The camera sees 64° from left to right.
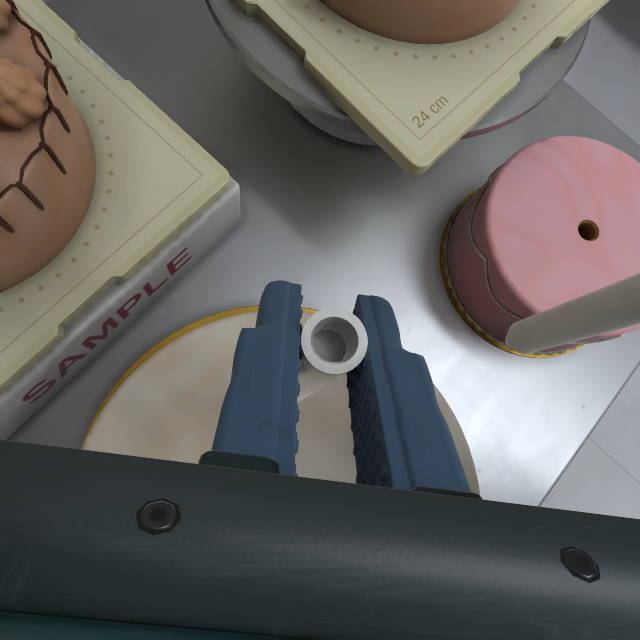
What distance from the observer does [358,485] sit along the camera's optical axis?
0.218 feet

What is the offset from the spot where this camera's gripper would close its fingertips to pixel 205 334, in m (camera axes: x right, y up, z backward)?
(-0.064, -0.009, -0.127)

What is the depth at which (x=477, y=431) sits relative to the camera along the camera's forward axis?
39.4 cm

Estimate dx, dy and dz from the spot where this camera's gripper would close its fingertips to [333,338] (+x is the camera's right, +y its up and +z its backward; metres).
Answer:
(0.002, -0.006, 0.019)

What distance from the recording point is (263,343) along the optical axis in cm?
11.4

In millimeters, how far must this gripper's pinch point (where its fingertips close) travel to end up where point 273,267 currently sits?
253

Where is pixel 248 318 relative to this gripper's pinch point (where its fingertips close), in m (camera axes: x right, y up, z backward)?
(-0.041, 0.000, -0.133)

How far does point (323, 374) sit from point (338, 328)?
0.53 inches

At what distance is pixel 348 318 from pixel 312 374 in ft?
0.064

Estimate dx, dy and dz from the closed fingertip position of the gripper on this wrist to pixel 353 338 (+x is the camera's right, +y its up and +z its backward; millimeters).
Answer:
(7, -5, 28)

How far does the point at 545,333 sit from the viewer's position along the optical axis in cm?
21.1

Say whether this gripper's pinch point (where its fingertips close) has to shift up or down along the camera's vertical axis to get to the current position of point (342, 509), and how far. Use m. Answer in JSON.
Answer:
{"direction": "down", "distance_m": 0.024}

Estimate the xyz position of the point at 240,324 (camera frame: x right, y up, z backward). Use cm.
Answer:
(-4.4, -0.3, -28.4)

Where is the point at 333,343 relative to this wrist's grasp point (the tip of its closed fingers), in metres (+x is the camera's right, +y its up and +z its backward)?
(0.002, -0.007, 0.019)

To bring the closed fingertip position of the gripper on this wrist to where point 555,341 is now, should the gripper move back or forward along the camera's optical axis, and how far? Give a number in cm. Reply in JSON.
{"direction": "forward", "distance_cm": 5.7}

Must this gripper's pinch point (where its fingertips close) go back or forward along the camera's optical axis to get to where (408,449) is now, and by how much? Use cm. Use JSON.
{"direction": "back", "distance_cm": 6.0}

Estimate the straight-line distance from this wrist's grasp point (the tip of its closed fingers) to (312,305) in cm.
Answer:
24.5

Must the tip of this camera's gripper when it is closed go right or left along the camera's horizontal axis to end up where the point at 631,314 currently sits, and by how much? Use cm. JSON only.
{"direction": "right", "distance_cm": 10.0}

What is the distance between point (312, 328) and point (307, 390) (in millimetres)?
53

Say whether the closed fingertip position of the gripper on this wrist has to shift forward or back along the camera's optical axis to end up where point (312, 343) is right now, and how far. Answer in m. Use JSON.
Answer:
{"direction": "back", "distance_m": 0.032}
